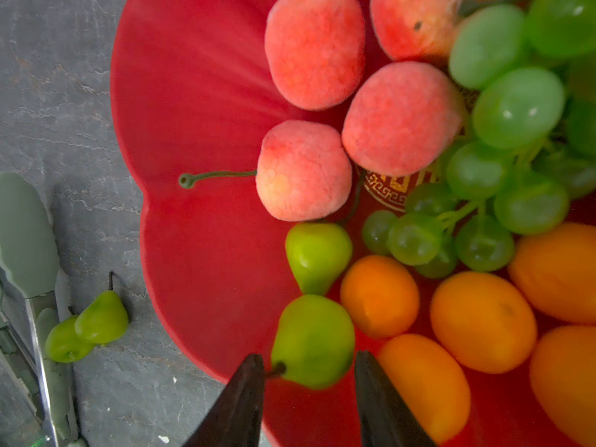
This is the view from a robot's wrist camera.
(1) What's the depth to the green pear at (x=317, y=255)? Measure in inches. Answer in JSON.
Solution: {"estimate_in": 4.2}
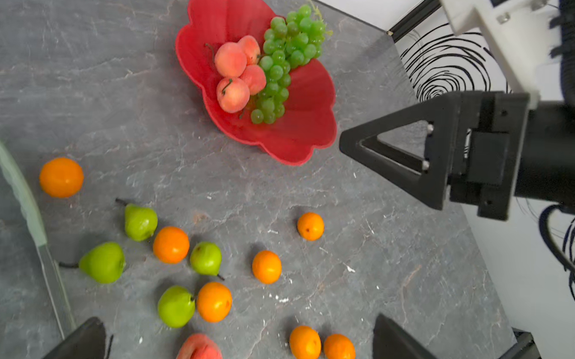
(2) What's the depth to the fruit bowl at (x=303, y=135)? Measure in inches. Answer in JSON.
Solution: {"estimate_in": 16.5}
